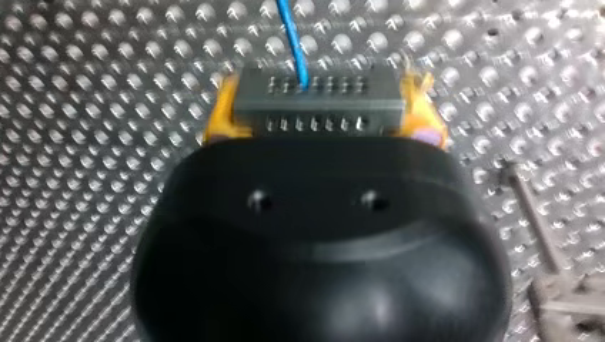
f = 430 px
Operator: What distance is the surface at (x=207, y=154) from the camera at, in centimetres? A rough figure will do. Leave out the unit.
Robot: 9
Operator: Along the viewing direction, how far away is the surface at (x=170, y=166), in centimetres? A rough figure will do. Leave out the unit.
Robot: 31
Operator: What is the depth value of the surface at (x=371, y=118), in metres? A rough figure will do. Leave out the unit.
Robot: 0.12
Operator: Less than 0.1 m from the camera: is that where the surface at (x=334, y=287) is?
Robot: Yes
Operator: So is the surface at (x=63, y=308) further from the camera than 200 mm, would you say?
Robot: Yes
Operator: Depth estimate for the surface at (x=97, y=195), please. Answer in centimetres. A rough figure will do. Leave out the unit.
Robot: 34
